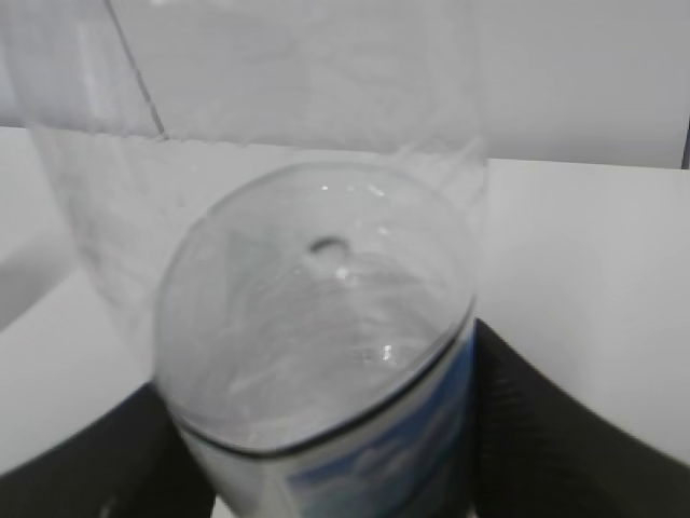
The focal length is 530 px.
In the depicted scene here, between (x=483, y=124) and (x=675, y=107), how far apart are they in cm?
10.6

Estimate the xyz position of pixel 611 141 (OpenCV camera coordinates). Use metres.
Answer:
(0.156, -0.057, 0.314)

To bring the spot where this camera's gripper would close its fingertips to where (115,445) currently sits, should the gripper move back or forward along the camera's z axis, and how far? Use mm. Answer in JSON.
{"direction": "back", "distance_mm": 49}

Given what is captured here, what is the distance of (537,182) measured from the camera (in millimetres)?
308

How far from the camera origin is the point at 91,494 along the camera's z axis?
0.200 feet

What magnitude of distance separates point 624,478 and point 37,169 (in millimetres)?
549

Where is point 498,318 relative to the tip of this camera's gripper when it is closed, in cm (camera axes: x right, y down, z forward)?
(6.8, 1.0, 11.4)

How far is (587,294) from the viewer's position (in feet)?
0.77

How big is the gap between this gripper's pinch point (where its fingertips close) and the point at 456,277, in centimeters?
15.7

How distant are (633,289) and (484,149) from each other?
15.4 centimetres

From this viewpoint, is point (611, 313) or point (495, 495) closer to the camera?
point (495, 495)

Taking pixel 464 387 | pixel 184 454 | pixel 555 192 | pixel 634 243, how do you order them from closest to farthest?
pixel 184 454 < pixel 464 387 < pixel 634 243 < pixel 555 192

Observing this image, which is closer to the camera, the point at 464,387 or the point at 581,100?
the point at 464,387

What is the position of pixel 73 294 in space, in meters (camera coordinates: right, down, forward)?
(-0.166, 0.033, 0.324)

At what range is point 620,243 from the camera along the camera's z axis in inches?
10.03

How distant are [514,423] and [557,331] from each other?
0.517ft

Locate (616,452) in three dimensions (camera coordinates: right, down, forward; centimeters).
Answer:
(3.5, 2.8, 6.9)

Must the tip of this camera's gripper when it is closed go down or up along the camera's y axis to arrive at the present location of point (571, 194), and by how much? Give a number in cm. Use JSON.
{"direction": "up", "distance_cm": 5.0}

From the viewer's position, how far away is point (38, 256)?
0.37m

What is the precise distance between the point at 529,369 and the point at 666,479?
0.03m

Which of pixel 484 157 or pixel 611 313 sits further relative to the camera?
pixel 484 157

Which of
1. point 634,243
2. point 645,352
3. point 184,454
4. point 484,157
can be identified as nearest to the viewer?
point 184,454

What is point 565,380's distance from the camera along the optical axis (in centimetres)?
20.4

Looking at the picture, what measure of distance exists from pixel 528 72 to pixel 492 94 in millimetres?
26

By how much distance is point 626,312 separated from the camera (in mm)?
223

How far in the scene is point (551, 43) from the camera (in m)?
0.29

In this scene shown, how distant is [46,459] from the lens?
0.07 meters
